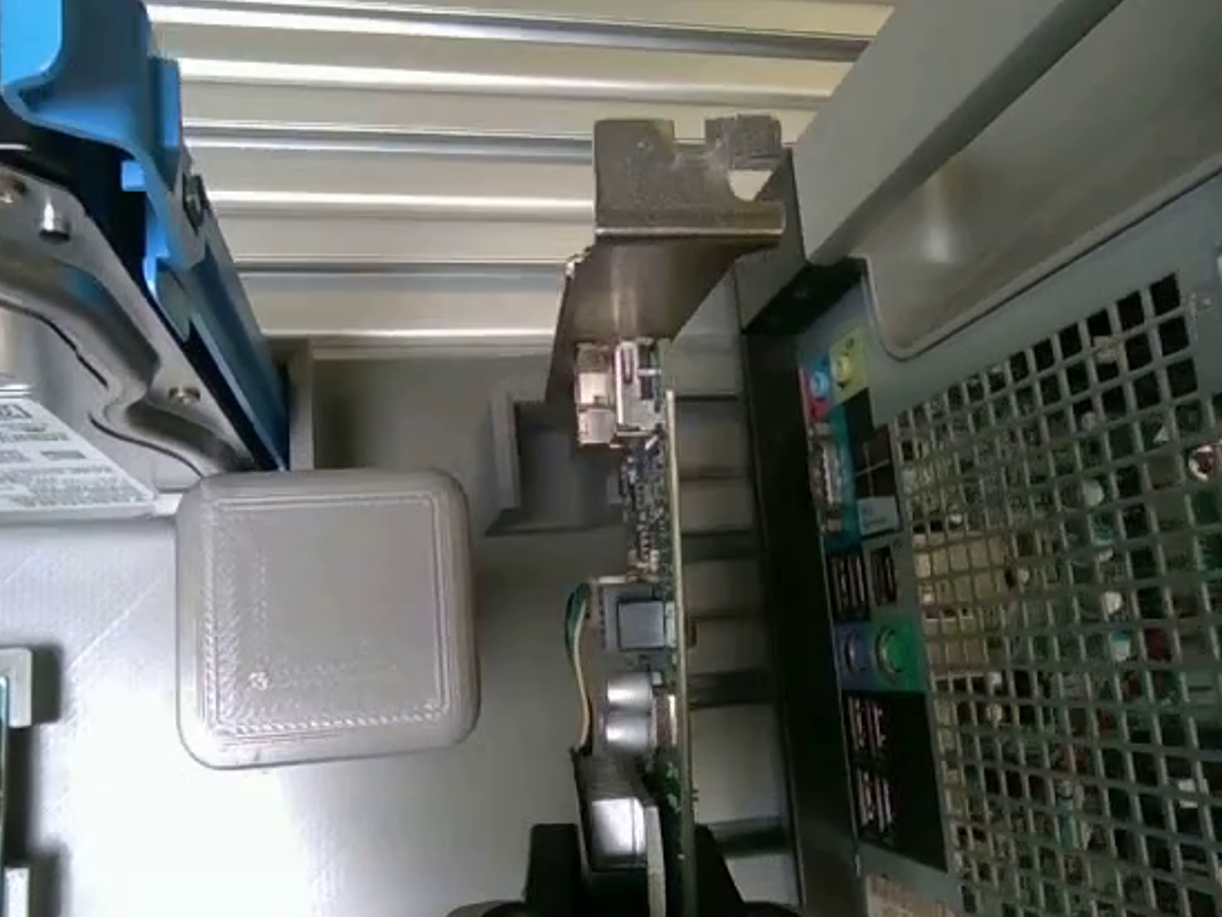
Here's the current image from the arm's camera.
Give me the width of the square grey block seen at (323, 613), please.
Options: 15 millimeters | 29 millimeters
29 millimeters
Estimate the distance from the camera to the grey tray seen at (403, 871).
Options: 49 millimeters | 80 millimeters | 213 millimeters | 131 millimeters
213 millimeters
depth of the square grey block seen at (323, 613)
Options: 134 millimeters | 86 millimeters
86 millimeters
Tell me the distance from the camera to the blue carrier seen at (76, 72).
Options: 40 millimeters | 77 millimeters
77 millimeters
